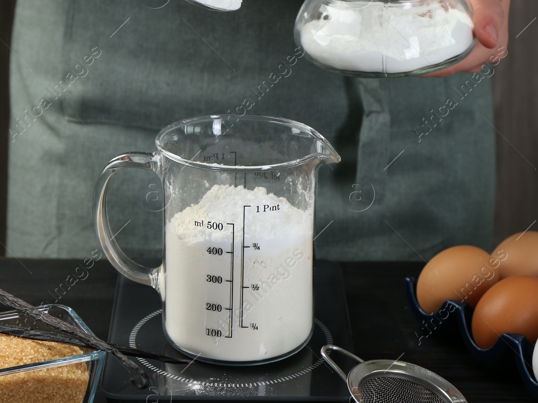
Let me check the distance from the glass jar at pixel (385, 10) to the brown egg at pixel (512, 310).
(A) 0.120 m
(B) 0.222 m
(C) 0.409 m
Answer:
B
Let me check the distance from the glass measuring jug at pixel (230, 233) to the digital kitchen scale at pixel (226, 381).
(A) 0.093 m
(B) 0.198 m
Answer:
A
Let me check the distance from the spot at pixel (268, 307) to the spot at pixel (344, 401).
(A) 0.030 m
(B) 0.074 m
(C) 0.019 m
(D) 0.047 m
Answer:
B
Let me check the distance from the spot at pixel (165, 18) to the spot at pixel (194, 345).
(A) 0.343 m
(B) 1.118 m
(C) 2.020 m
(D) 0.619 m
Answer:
A
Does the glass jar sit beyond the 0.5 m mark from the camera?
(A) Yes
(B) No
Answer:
A
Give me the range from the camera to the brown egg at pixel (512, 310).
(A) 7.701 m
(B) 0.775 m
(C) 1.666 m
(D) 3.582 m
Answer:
B
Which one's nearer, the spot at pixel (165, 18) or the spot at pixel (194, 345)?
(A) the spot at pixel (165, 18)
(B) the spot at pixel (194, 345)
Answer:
B
